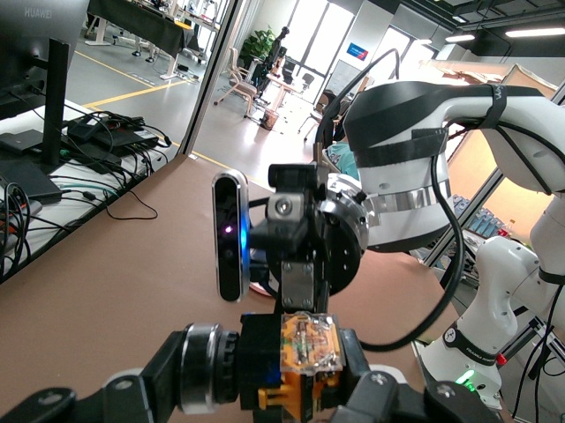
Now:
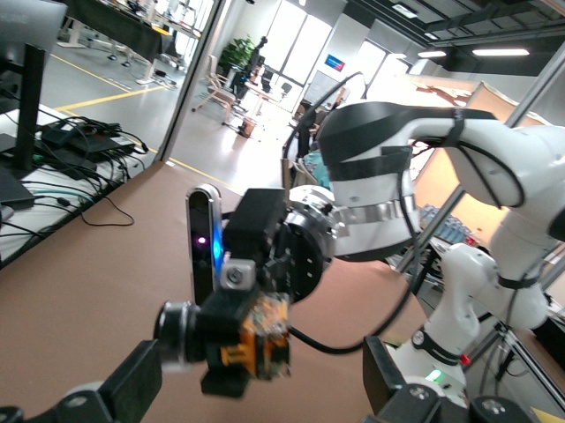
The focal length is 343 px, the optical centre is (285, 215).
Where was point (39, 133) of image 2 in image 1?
[65, 128]
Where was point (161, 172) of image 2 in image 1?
[183, 165]
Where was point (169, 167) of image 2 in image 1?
[191, 160]
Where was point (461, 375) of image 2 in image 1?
[496, 376]
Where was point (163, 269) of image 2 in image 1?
[187, 262]
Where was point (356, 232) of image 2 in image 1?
[387, 221]
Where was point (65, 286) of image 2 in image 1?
[91, 280]
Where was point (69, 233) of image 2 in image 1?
[94, 227]
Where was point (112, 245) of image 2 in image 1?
[136, 238]
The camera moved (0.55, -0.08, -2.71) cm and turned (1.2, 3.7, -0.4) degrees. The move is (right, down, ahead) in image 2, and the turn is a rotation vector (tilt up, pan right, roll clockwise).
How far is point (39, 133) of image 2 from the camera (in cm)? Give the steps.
In image 1: (65, 128)
Lens distortion: small
With the camera's turn undone = (65, 128) rotated by (-1.2, -3.7, 0.4) degrees = (34, 130)
Parallax in x = 34 - 39 = -5 px, too small to triangulate
Depth ≈ 111.5 cm
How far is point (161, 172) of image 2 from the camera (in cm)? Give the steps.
In image 1: (183, 165)
Lens distortion: small
With the camera's turn undone = (183, 165) rotated by (-1.2, -3.7, 0.4) degrees = (159, 171)
Parallax in x = 159 - 161 = -2 px, too small to triangulate
Depth ≈ 141.3 cm
